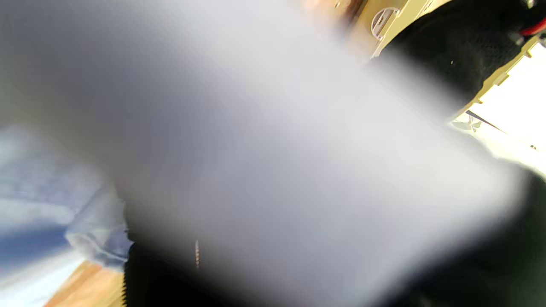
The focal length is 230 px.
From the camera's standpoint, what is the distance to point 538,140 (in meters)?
0.82

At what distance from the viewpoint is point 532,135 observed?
2.712 feet

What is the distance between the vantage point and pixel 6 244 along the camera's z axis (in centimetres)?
14.6

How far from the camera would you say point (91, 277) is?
0.805 ft

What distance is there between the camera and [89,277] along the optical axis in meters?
0.24

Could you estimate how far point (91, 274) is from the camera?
0.24 m

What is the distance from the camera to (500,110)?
0.87 metres

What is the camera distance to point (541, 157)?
31.79 inches

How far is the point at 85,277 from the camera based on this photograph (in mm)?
239
